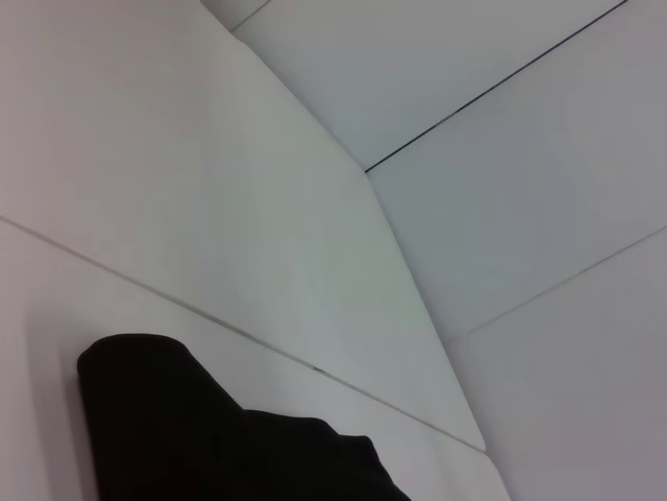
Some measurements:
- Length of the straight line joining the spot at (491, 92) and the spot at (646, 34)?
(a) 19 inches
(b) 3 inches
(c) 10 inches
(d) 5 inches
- c
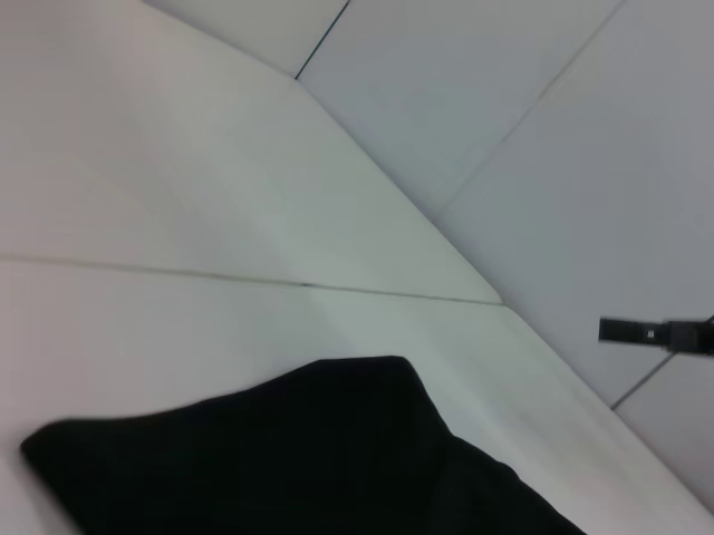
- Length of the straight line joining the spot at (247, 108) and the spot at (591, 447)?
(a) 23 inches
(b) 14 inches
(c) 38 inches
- a
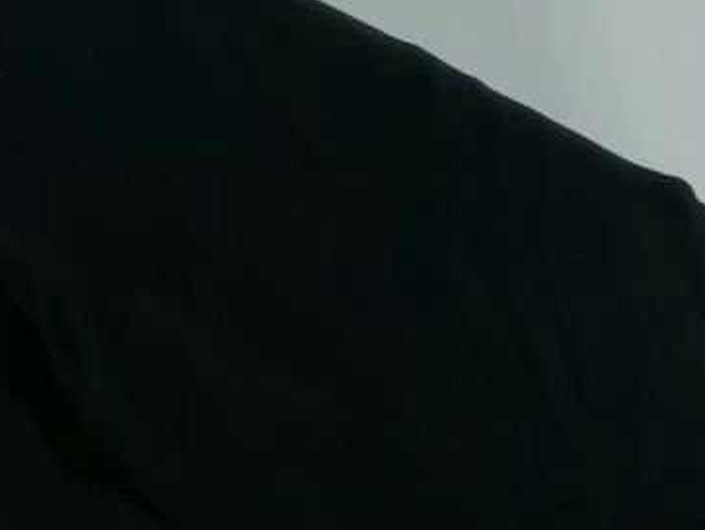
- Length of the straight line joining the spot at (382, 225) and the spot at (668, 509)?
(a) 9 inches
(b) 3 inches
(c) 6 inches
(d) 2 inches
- c
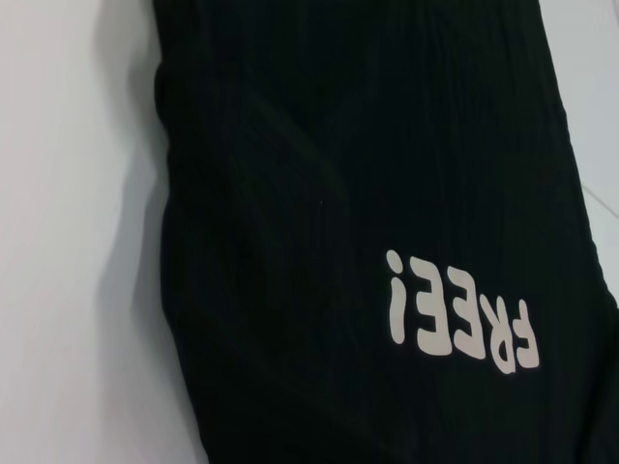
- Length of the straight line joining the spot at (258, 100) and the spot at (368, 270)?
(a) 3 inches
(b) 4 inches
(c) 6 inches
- b
